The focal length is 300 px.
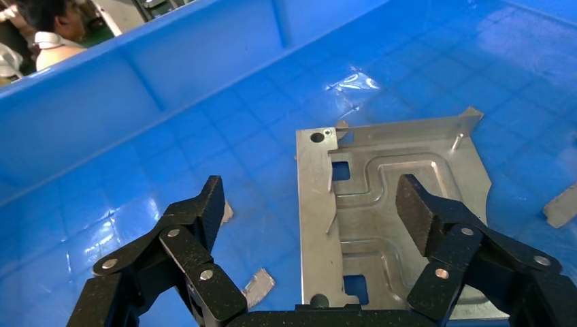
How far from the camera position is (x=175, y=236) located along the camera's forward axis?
107 millimetres

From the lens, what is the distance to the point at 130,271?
9.5 centimetres

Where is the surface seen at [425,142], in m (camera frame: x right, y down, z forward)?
(0.092, -0.017, 0.200)

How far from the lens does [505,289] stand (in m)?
0.098

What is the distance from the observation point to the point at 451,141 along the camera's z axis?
19.8cm

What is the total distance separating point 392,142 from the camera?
0.202 meters

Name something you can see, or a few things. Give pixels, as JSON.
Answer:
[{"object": "metal plate", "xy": [388, 204]}]

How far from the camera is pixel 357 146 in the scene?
0.205 meters

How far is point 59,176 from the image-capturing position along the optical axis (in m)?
0.240

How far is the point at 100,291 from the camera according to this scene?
0.275ft
